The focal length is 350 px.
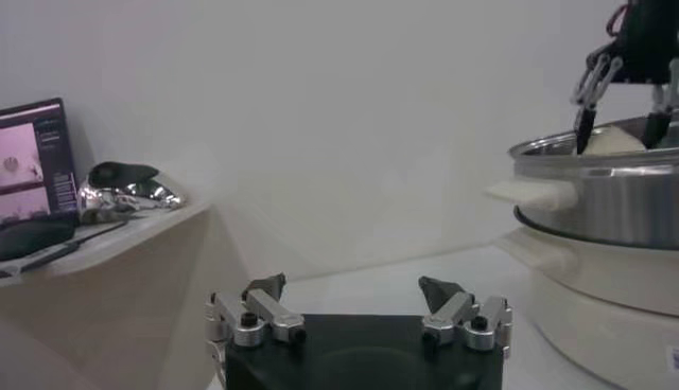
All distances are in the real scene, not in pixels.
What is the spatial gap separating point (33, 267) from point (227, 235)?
0.388m

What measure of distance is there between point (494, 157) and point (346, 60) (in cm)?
34.4

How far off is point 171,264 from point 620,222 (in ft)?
2.556

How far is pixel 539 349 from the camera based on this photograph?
0.387 m

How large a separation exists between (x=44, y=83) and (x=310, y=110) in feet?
1.784

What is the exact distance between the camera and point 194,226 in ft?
2.433

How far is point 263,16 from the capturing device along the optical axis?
0.659 m

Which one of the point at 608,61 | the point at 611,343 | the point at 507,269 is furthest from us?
the point at 507,269

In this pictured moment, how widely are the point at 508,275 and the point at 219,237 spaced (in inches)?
22.26

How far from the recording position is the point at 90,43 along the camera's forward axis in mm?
681

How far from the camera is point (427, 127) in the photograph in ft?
2.227

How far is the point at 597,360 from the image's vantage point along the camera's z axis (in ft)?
1.041

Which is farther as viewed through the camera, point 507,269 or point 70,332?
point 70,332

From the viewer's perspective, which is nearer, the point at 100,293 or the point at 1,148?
the point at 1,148

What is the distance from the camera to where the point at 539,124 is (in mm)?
664

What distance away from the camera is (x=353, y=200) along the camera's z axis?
2.338ft

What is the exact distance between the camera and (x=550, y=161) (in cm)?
31.0

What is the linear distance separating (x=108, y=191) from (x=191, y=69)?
11.04 inches

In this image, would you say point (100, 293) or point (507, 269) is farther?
point (100, 293)

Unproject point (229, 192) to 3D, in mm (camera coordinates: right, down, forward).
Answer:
(-231, -9, 723)

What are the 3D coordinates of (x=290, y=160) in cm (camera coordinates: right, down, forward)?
(-10.3, -7.3, 70.5)

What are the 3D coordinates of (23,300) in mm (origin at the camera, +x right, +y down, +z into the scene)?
(-729, 238, 794)

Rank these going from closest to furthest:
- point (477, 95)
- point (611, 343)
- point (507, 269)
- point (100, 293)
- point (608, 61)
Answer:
point (611, 343)
point (608, 61)
point (507, 269)
point (477, 95)
point (100, 293)
